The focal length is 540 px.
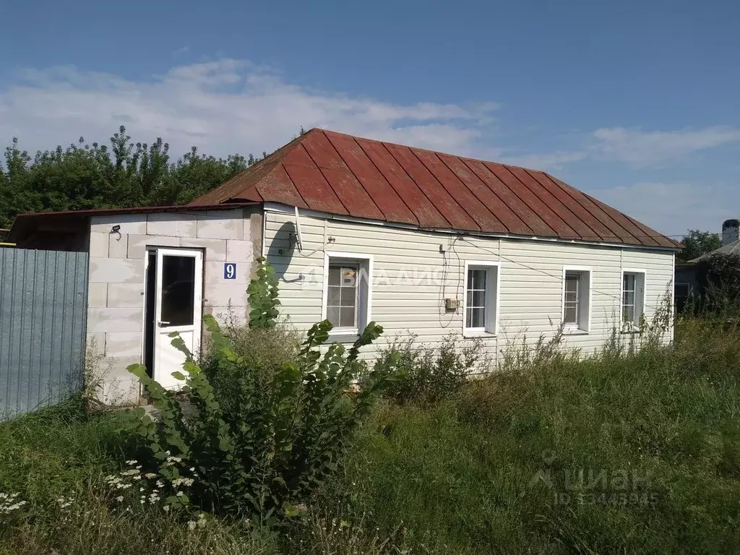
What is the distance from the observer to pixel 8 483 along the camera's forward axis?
160 inches

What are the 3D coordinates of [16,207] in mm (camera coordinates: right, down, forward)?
(-10249, -2041, 15641)

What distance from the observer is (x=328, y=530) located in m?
3.80

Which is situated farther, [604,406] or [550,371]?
[550,371]

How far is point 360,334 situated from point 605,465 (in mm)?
4226

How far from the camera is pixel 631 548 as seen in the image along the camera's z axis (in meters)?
3.79

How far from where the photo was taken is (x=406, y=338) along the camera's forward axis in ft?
28.8

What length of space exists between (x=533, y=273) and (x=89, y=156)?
1419 centimetres

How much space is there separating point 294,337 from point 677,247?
34.0ft

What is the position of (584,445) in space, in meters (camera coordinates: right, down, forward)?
(2.13, 1.67, 5.36)

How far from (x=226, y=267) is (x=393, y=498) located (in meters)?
3.97

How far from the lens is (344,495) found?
13.4ft

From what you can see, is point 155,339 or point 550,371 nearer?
point 155,339

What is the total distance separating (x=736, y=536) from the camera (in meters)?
3.81

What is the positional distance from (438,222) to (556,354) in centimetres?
302

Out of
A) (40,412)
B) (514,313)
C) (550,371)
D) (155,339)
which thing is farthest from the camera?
(514,313)

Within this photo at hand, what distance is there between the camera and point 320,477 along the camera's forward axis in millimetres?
3961

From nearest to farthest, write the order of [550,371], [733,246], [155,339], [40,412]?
[40,412] → [155,339] → [550,371] → [733,246]

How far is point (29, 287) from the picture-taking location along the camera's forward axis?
5.83 m

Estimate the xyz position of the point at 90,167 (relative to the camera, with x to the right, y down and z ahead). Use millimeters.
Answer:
(-8217, -3242, 15883)

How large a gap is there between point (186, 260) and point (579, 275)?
8256 mm

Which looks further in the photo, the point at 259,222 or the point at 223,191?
the point at 223,191

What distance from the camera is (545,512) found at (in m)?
4.32
